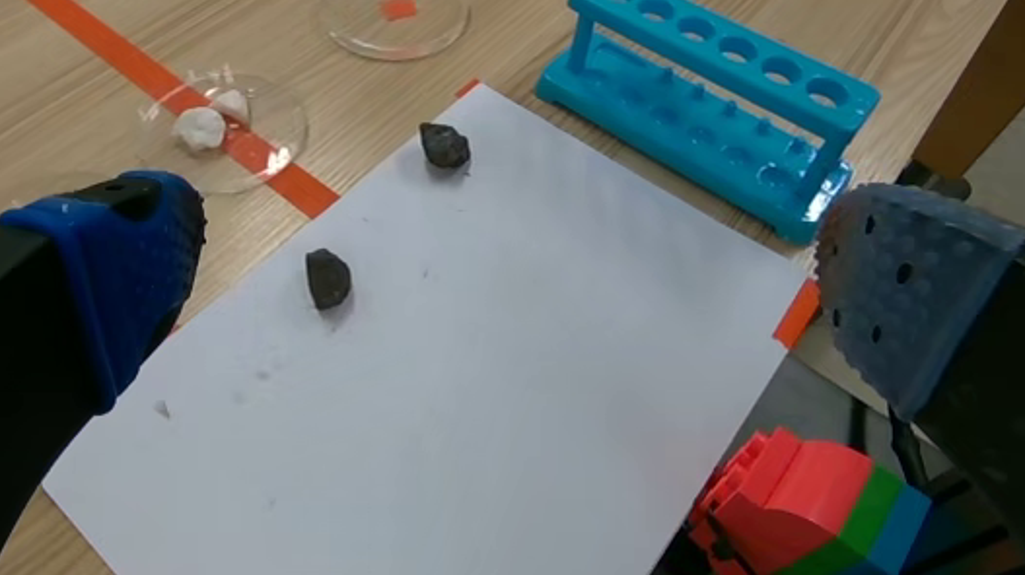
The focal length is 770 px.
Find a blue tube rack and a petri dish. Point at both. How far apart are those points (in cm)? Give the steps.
Blue tube rack: pixel (759, 166), depth ≈ 38.9 cm
Petri dish: pixel (391, 10), depth ≈ 47.9 cm
Gap across the image ≈ 21.7 cm
Depth gap = 47.9 - 38.9 = 9.0 cm
Distance = sqrt(gap across the image^2 + depth gap^2) = sqrt(21.7^2 + 9.0^2) = 23.5 cm
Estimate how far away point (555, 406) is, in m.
0.319
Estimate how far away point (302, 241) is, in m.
0.369
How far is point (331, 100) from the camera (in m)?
0.431
